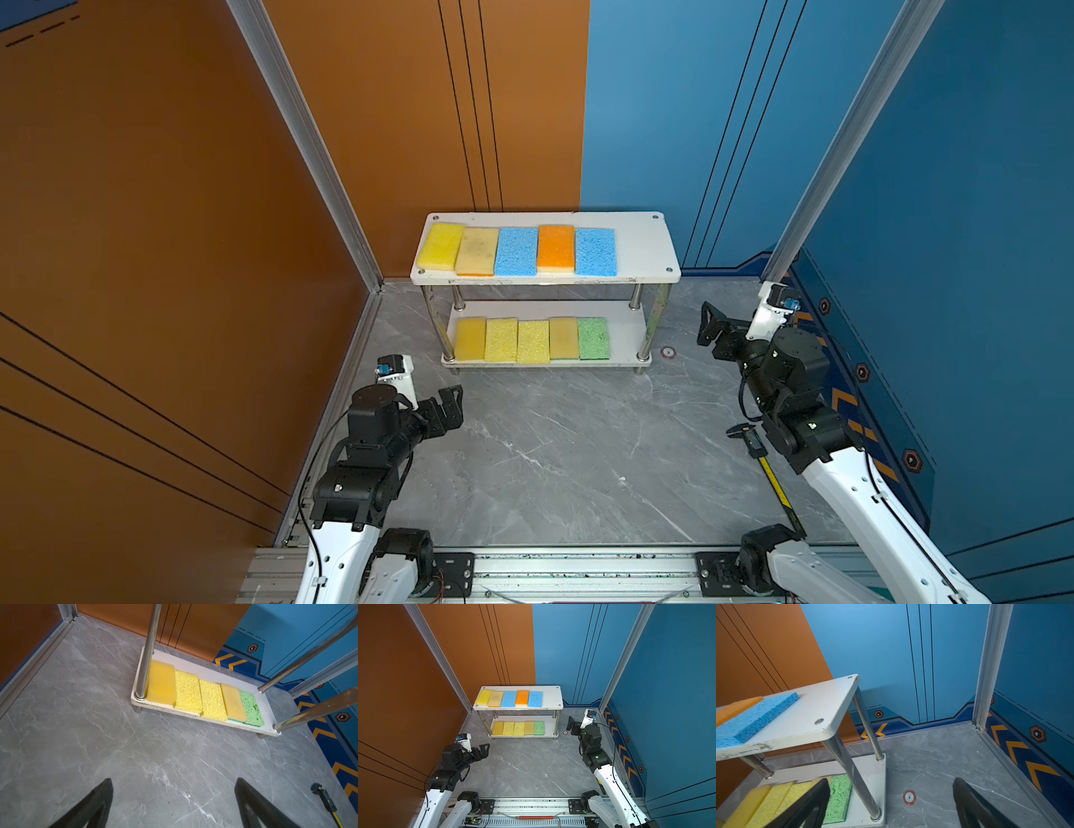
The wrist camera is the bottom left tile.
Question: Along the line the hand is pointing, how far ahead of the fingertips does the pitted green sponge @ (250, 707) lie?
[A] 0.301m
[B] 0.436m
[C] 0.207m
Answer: A

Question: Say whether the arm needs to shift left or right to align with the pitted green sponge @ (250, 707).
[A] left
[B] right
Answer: B

